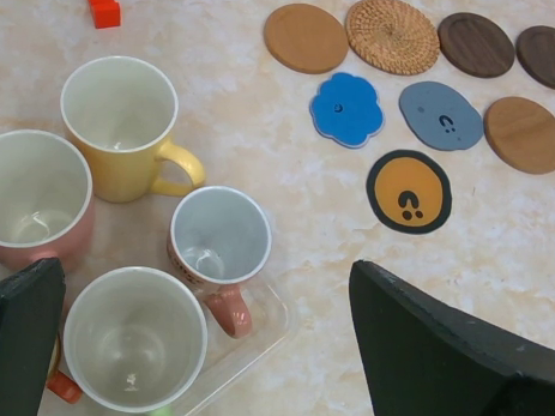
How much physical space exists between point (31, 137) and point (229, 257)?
0.563 feet

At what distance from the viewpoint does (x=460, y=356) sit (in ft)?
0.29

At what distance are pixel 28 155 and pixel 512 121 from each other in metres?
0.48

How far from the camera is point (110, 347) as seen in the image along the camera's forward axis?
0.37 m

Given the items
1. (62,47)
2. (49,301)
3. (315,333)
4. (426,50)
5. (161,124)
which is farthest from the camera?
(426,50)

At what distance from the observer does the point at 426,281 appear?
472 millimetres

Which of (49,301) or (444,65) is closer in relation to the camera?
(49,301)

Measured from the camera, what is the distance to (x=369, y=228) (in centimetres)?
47.8

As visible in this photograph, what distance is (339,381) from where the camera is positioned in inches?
16.25

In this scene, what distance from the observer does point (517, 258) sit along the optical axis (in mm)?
508

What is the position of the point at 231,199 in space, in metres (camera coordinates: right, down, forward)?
(-0.033, -0.006, 0.358)

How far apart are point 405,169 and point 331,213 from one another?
3.72 inches

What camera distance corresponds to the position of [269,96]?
0.51 m

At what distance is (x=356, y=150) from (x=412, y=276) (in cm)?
12.8

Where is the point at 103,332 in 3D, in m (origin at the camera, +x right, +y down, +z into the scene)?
(-0.126, 0.090, 0.360)

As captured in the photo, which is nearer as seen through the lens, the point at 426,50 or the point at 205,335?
the point at 205,335

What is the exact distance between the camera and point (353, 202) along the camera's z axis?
486 mm

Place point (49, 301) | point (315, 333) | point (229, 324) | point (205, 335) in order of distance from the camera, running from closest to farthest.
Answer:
point (49, 301) < point (205, 335) < point (229, 324) < point (315, 333)

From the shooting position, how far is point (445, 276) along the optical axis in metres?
0.48

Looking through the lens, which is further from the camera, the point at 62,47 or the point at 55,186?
the point at 62,47

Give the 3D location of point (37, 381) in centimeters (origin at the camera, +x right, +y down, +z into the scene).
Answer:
(-5.9, 4.3, 12.0)

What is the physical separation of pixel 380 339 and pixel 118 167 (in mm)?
266

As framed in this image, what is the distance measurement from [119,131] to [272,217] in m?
0.15
